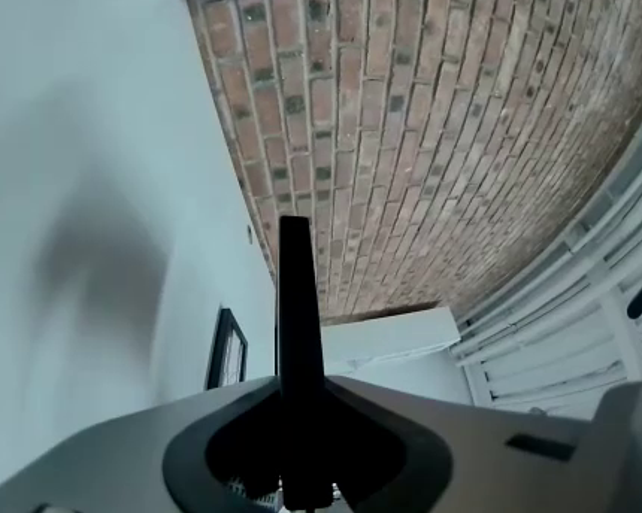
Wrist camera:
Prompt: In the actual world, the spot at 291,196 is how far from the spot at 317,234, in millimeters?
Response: About 203 millimeters apart.

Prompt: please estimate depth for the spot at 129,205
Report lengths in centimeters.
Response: Depth: 15.0 centimeters.

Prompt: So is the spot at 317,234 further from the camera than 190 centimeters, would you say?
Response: No

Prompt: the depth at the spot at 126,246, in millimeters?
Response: Maybe 143 millimeters.

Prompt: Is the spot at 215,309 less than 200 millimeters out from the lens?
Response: No

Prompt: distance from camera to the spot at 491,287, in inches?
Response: 65.1 inches or so.

